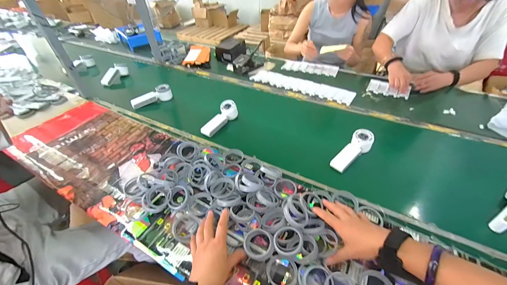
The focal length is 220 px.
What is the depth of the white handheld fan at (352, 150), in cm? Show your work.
Opposite edges: (370, 130), (337, 171)
Physical span ≈ 15.9 cm
Span in pixels = √((370 − 337)² + (171 − 130)²) = 53 px
Distance = focal length × physical span ÷ span in pixels = 220 × 15.9 ÷ 53 = 66.0 cm
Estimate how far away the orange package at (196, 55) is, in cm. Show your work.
Opposite edges: (183, 60), (209, 60)
Physical span ≈ 15.2 cm
Span in pixels = 209 − 183 = 26 px
Distance = focal length × physical span ÷ span in pixels = 220 × 15.2 ÷ 26 = 128.6 cm
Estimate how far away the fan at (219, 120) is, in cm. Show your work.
Opposite edges: (234, 102), (206, 136)
Physical span ≈ 16.3 cm
Span in pixels = √((234 − 206)² + (136 − 102)²) = 44 px
Distance = focal length × physical span ÷ span in pixels = 220 × 16.3 ÷ 44 = 81.5 cm
